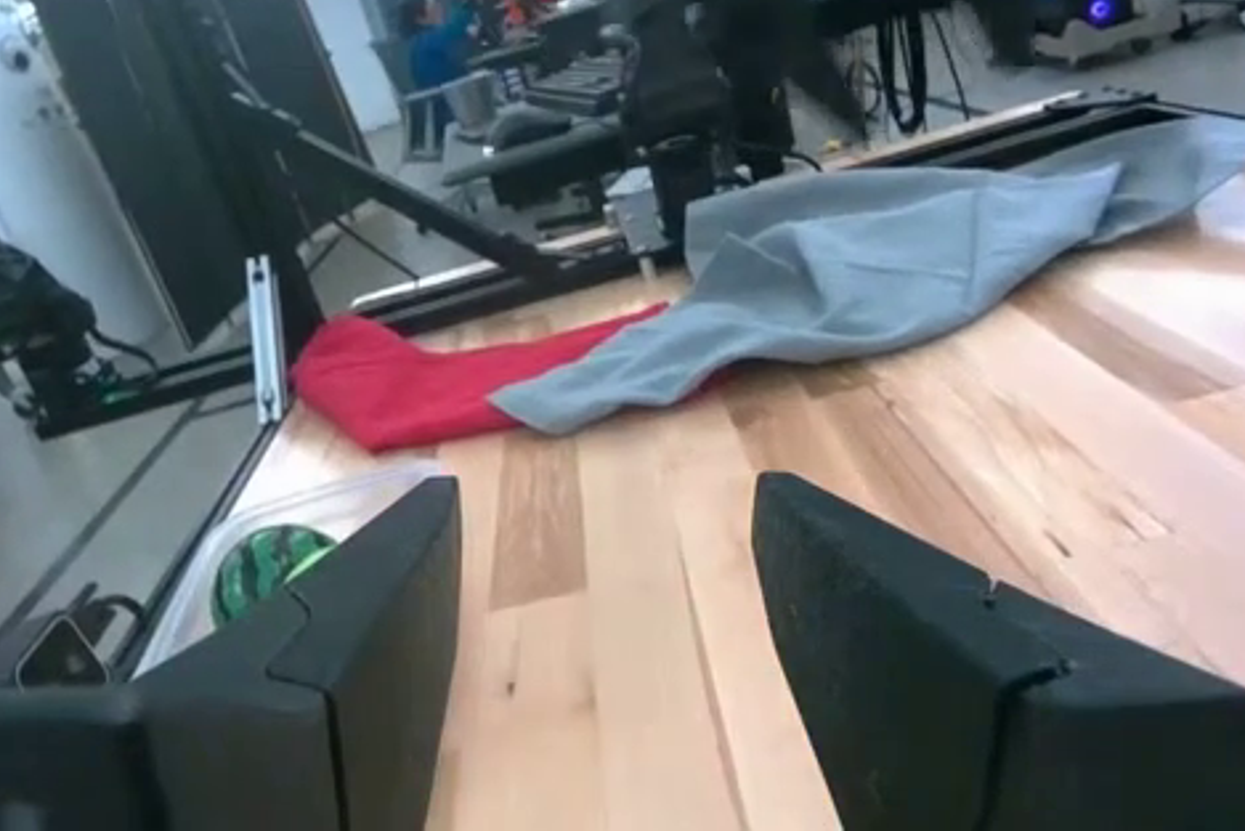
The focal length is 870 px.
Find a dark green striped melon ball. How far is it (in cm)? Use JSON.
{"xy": [280, 550], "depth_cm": 36.3}
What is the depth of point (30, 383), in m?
0.80
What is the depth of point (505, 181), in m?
1.09
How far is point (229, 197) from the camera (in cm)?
71.8
